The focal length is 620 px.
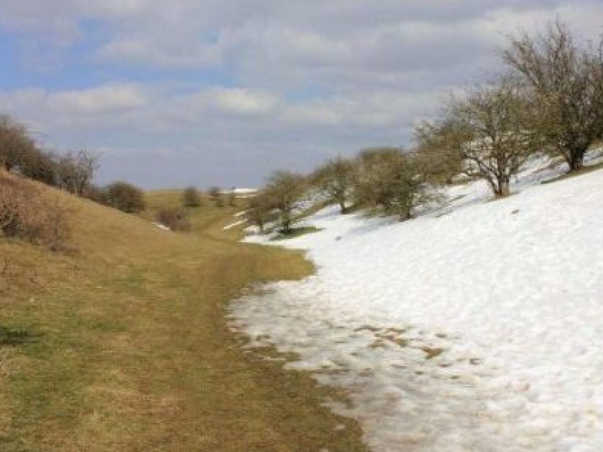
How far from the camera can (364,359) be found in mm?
12828

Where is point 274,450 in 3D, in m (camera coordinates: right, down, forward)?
(-0.36, 2.99, 8.30)

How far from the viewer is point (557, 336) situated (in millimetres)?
12464

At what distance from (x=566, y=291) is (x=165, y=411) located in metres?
10.1

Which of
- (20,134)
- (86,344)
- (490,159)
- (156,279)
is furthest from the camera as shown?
(20,134)

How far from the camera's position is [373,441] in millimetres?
8543

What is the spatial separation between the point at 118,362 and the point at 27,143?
39.7 metres

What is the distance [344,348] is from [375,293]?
21.1 ft

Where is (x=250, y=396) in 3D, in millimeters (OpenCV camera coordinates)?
(-868, 2894, 10592)

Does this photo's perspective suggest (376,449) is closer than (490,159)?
Yes

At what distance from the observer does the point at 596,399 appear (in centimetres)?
930

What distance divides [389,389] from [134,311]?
9452 millimetres

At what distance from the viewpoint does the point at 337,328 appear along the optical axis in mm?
16003

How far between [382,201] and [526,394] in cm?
3962

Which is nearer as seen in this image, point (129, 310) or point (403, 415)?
point (403, 415)

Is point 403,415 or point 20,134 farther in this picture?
point 20,134

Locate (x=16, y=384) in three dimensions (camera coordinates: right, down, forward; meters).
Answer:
(-4.68, 2.60, 10.19)

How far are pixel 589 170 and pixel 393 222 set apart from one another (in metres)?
16.8

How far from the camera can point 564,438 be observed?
8211 millimetres

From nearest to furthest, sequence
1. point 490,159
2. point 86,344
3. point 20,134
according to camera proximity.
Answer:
point 86,344
point 490,159
point 20,134

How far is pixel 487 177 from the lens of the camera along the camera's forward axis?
1404 inches

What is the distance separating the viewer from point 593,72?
34.3 m

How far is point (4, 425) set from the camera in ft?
28.1
